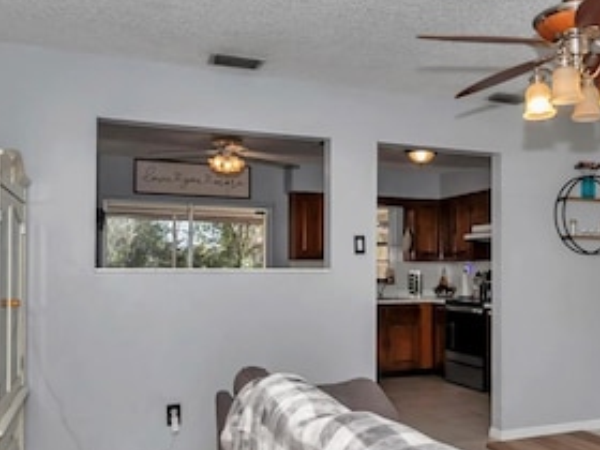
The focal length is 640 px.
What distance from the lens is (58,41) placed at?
12.0 ft

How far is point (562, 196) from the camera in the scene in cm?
473

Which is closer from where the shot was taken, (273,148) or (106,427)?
(106,427)

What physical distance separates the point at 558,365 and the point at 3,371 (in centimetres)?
368

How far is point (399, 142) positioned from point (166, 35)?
1.68 metres

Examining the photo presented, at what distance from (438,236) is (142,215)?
10.9ft

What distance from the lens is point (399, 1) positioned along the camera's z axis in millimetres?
2914

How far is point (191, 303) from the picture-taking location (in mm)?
3930

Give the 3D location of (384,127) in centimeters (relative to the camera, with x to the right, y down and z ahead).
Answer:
(59, -65, 435)

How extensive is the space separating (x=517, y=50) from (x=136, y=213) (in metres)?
4.70

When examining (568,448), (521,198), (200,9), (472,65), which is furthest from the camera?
(521,198)

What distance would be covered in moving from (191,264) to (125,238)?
0.73m

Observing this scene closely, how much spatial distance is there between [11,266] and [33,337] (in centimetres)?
74

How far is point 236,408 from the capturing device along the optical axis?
2.30 m

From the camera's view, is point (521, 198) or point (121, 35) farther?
point (521, 198)

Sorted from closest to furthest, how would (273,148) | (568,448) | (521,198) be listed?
(568,448), (521,198), (273,148)

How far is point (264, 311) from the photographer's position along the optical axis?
403cm

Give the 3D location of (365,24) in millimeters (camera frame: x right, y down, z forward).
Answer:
(337, -980, 3200)

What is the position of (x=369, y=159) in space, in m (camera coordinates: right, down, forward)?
(0.48, -0.43, 4.30)

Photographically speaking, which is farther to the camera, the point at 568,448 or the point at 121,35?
the point at 121,35

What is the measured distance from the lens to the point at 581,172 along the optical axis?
4.77 m

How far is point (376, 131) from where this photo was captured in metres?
4.33

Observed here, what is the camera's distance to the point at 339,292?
4.16 metres
